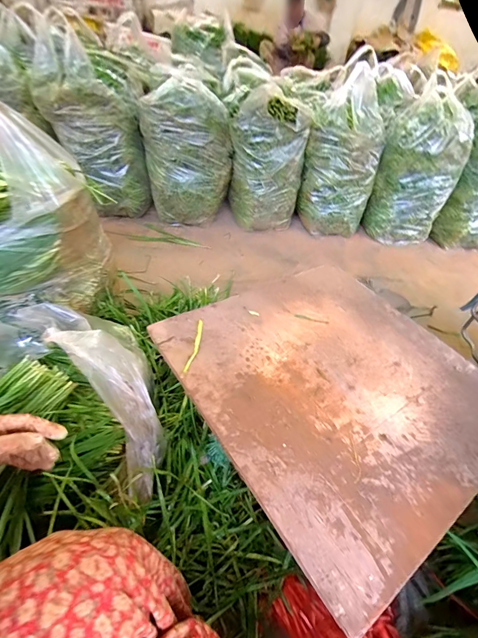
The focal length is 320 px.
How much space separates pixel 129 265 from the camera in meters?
1.236

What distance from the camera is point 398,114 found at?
1.276 meters

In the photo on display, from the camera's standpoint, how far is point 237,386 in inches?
17.09

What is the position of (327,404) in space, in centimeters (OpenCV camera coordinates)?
(12.2, 11.9, 42.6)

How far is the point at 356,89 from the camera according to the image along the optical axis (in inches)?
46.11

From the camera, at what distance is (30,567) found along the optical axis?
0.222 metres

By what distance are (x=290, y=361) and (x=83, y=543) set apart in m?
0.326

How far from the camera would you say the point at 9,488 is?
47.4 cm

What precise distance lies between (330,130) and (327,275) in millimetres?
885

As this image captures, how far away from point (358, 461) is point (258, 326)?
0.247 metres

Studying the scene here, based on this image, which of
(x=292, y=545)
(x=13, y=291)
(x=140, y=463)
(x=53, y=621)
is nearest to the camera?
(x=53, y=621)

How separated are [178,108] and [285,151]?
41.7 cm

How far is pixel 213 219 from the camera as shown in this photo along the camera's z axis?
4.864 ft

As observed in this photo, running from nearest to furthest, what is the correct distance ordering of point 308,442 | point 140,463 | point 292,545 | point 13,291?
point 292,545
point 308,442
point 140,463
point 13,291

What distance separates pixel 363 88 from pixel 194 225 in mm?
825

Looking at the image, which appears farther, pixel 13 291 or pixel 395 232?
pixel 395 232

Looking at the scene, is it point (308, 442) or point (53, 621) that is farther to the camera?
point (308, 442)

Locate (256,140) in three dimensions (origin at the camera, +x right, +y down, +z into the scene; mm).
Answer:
(67, -661, 1213)

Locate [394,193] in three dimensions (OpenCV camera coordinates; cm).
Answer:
(66.7, -53.3, 135.7)

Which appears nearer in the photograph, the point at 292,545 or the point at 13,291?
the point at 292,545

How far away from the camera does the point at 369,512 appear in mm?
330

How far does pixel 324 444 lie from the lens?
382mm

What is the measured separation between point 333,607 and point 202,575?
311mm
